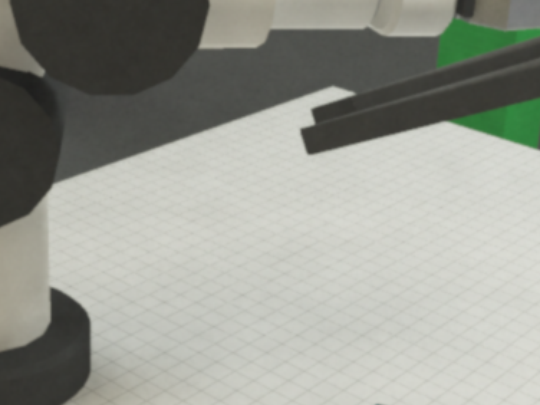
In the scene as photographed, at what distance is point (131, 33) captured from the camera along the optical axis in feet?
1.725

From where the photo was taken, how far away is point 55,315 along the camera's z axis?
0.698 metres

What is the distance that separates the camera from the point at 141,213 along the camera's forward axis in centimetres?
91.3

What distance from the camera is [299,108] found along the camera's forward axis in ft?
3.760

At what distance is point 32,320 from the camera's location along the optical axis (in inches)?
26.26

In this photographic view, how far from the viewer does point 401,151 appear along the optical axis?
41.65 inches

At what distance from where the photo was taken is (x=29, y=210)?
61.1 cm

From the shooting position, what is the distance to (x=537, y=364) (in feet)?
2.443

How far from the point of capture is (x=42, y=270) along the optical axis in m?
0.664
